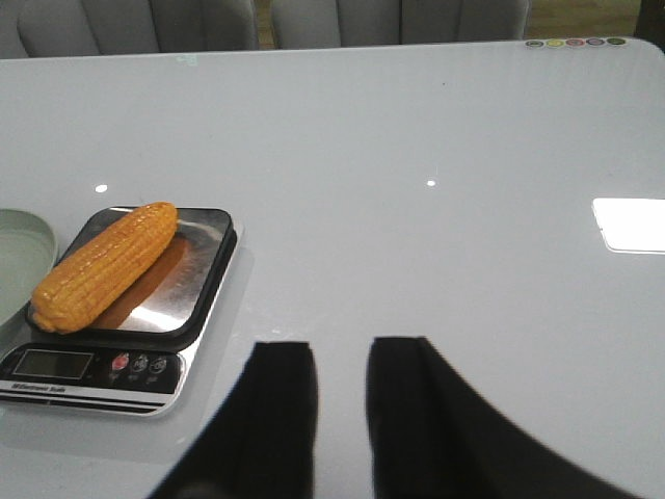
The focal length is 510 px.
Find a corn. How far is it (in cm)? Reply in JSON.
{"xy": [90, 278], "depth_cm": 36.9}
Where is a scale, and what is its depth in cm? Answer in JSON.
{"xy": [128, 363], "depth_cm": 37.1}
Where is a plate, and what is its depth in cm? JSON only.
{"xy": [28, 244], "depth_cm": 50.4}
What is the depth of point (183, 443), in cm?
34.9
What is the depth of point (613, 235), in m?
0.461
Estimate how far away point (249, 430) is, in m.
0.082
